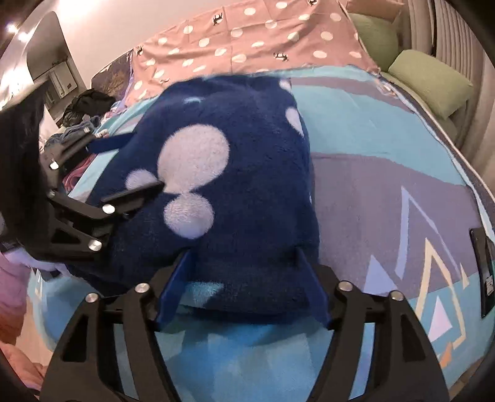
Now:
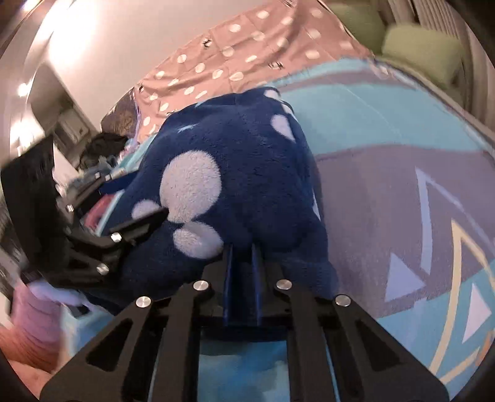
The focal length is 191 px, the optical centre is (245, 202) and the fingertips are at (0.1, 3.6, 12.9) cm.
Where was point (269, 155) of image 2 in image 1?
[280, 143]
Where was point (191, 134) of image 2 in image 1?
[201, 108]
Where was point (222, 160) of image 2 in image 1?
[232, 138]
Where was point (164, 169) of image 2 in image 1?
[166, 139]
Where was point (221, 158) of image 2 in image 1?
[232, 136]
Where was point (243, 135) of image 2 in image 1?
[256, 120]
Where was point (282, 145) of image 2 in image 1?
[293, 138]
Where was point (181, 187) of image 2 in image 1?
[184, 159]
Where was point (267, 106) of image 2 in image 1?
[281, 97]
